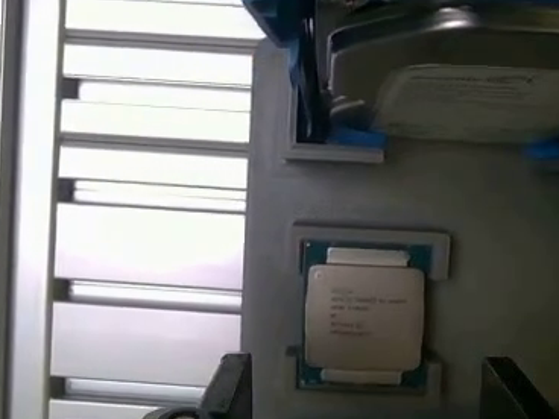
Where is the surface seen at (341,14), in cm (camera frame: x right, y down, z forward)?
(0.9, -2.8, 8.6)

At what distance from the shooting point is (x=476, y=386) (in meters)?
0.223

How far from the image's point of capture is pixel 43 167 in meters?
0.240

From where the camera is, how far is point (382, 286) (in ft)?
0.691

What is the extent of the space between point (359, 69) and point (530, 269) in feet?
0.478

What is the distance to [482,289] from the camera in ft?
0.722

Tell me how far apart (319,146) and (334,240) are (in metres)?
0.042

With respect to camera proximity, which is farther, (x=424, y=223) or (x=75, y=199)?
(x=75, y=199)

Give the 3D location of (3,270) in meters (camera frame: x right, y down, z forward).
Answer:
(-0.110, 0.024, 0.245)

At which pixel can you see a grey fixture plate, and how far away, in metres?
[514,269], 0.219 metres

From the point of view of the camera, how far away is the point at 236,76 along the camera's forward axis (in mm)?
231

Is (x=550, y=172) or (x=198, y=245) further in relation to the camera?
(x=198, y=245)

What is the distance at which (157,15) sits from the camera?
0.233m

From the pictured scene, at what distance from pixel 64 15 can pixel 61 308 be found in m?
0.115

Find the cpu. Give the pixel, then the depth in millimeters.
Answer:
(362, 316), 211 millimeters

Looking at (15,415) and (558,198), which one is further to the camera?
(15,415)

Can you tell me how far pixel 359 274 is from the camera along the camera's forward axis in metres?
0.211

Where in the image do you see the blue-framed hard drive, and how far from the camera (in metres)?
(514, 96), 0.125 metres

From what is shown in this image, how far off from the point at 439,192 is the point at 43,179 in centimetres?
15.4

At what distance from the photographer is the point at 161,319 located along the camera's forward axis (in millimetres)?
239
